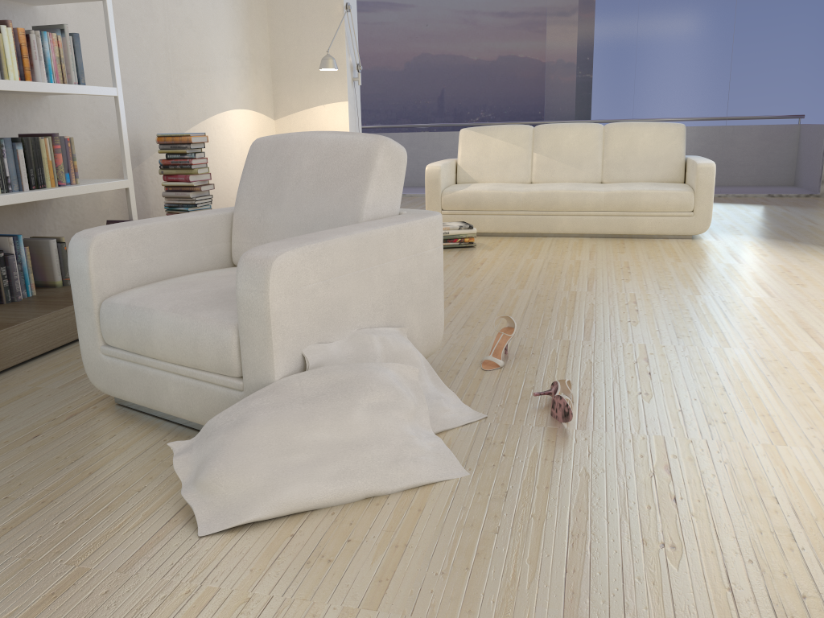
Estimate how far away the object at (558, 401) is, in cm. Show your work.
Edge pixels: (561, 379), (561, 422)
Actual span ≈ 13.4 cm
Span in the image = 422 - 379 = 43 px
Focal length ≈ 710 px
Distance from the camera = focal length * actual span / span in the image = 710 * 13.4 / 43 = 221.3 cm
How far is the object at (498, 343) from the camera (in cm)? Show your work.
Edge pixels: (511, 317), (490, 370)
Actual span ≈ 21.7 cm
Span in the image = sqrt((511 - 490)^2 + (370 - 317)^2) = 57 px
Distance from the camera = focal length * actual span / span in the image = 710 * 21.7 / 57 = 270.3 cm
